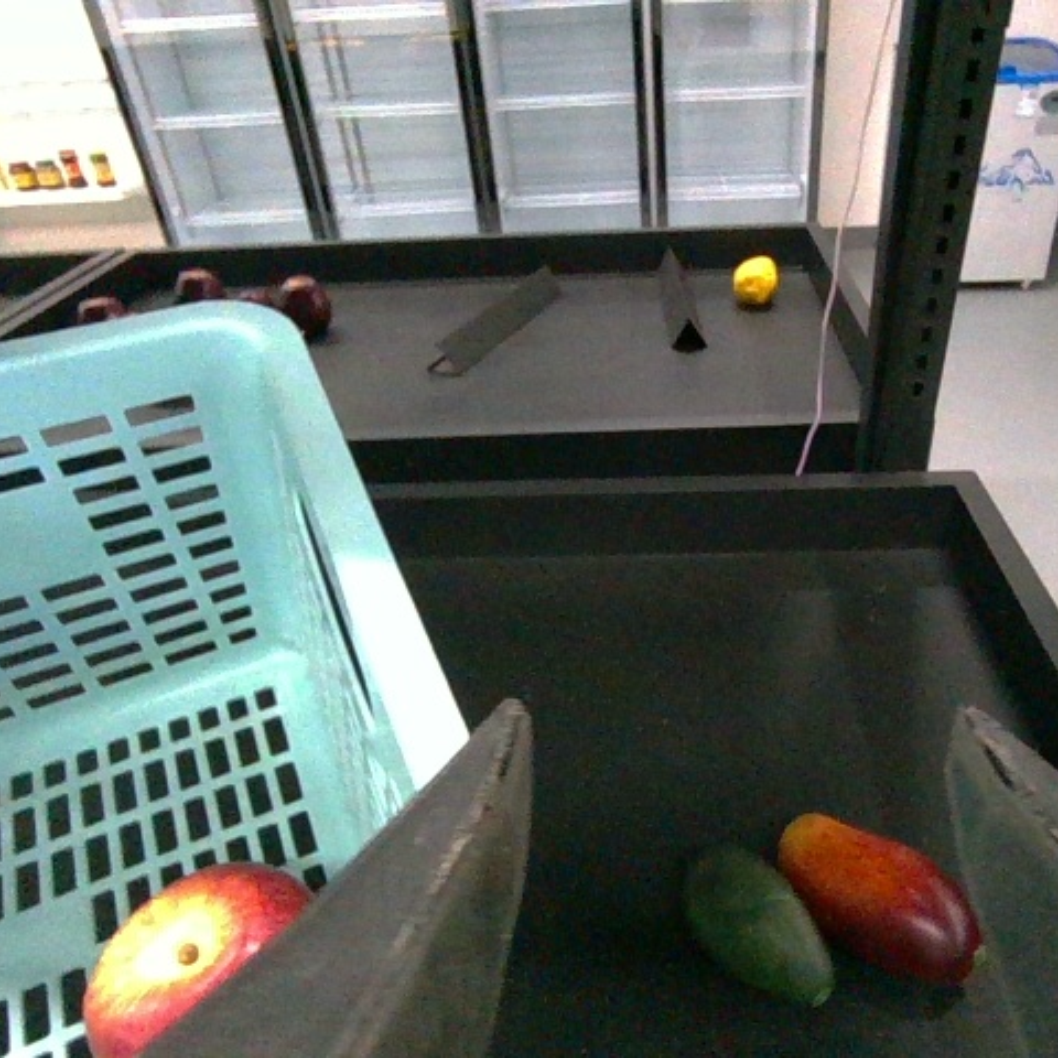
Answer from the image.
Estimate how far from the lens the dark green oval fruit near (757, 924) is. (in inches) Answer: 18.8 inches
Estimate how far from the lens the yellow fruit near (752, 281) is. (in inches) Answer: 46.8 inches
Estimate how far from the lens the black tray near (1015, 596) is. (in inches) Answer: 25.7 inches
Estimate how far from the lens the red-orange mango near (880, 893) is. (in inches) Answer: 19.0 inches
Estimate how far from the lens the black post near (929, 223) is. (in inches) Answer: 26.6 inches
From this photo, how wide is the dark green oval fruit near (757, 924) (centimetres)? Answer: 5.5 centimetres
